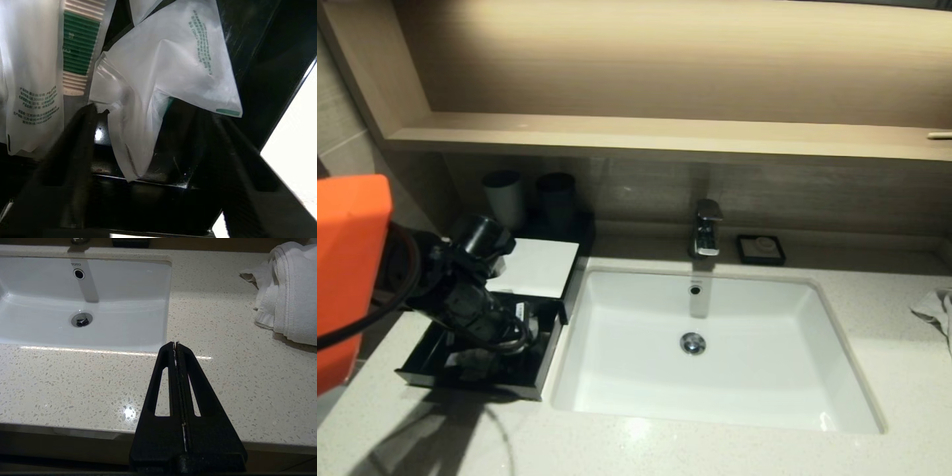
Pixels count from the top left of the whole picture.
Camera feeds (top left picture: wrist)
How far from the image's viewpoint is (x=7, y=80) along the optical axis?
11.1cm

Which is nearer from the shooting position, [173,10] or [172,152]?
[173,10]

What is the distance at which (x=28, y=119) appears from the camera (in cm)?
11.7

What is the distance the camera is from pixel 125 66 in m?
0.13

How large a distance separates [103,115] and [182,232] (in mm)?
85

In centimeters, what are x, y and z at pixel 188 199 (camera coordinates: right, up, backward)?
(2.1, -5.7, -17.6)

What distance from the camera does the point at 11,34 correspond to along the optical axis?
3.94 inches

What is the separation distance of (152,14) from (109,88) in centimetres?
4.4

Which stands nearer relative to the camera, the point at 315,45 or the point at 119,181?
the point at 315,45

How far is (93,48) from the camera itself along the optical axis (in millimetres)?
124

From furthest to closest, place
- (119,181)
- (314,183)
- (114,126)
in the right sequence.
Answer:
(314,183) > (119,181) > (114,126)

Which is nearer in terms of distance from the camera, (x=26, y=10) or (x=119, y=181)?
(x=26, y=10)

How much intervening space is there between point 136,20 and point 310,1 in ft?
0.26

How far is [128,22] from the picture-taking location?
0.13 metres

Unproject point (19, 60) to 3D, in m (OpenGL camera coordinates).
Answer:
(-0.062, 0.026, -0.105)

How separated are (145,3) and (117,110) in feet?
0.19

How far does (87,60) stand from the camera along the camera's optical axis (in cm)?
12.5

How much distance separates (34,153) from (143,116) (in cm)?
7.1

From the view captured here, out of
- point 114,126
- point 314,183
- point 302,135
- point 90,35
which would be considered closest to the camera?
point 90,35

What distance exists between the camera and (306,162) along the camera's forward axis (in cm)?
23.8

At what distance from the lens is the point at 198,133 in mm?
169

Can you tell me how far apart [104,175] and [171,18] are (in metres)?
0.11

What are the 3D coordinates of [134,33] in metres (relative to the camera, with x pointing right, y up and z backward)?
(-0.012, 0.044, -0.128)
